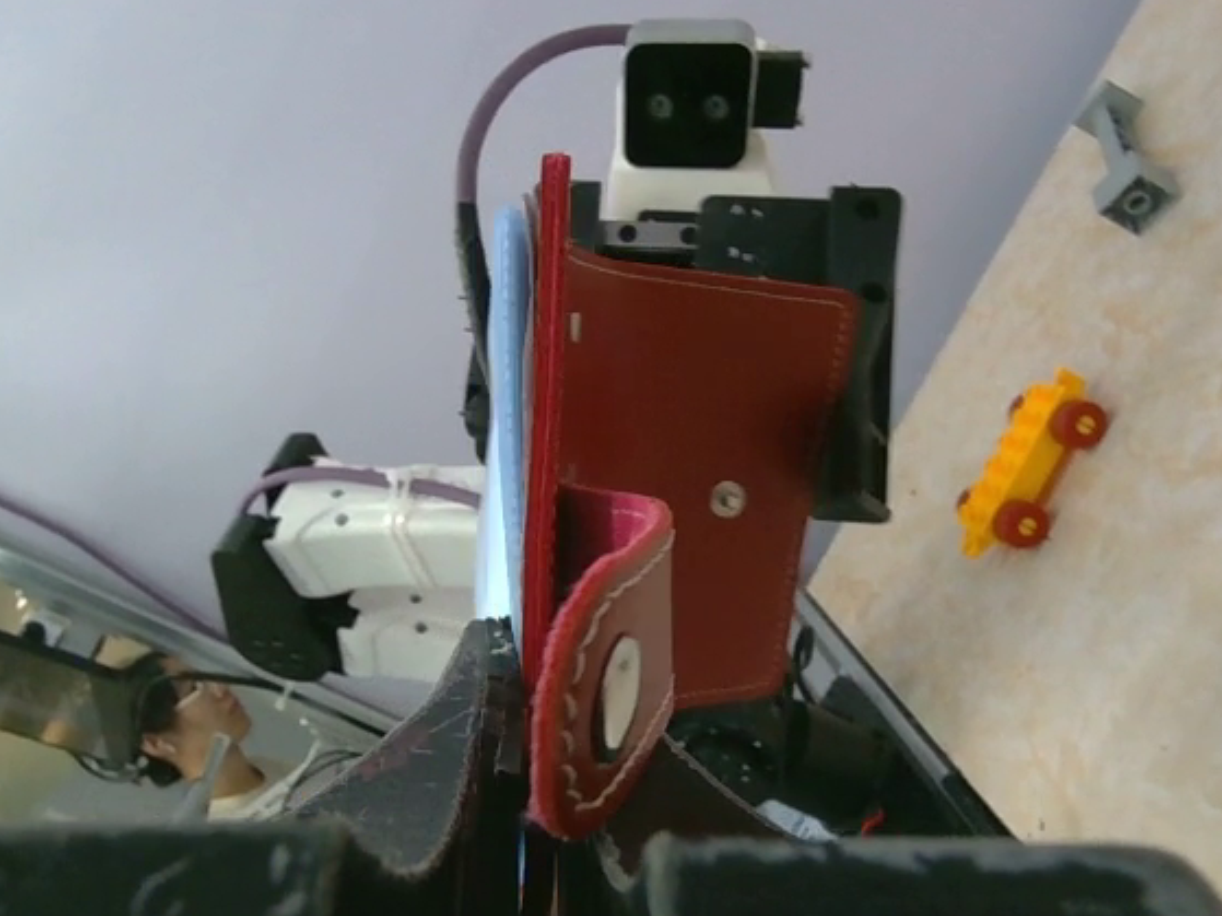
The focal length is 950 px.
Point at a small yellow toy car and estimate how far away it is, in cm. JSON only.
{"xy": [1056, 420], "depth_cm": 53.1}
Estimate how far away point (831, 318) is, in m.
0.185
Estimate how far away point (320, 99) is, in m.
0.757
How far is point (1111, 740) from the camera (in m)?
0.426
